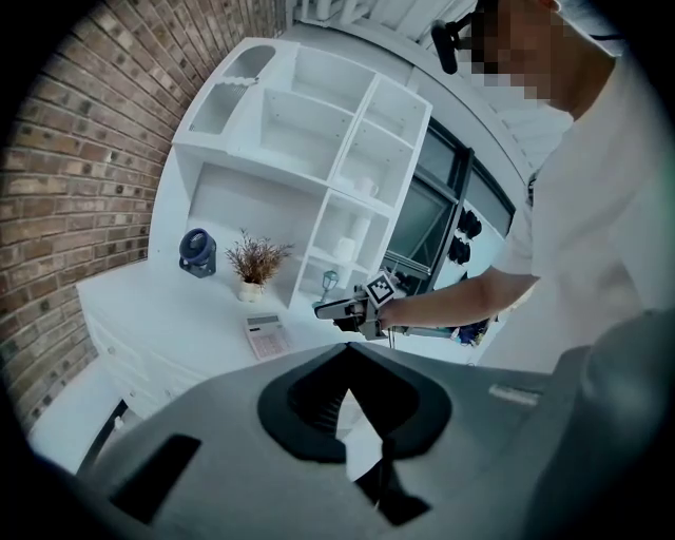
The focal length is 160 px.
What is the distance between the camera and the spot at pixel column 406, row 134? (in inches) No need to be exact. Just the number.

26

What is the distance between the camera and the spot at pixel column 321, row 244? (in inches) No need to be exact. Just the number.

36

What is the distance between the camera and the spot at pixel column 263, row 138? (in inches) No need to be exact. Just the number.

25

What is the distance between the camera and the spot at pixel column 355, row 267? (in inches) No need to be exact. Just the number.

26

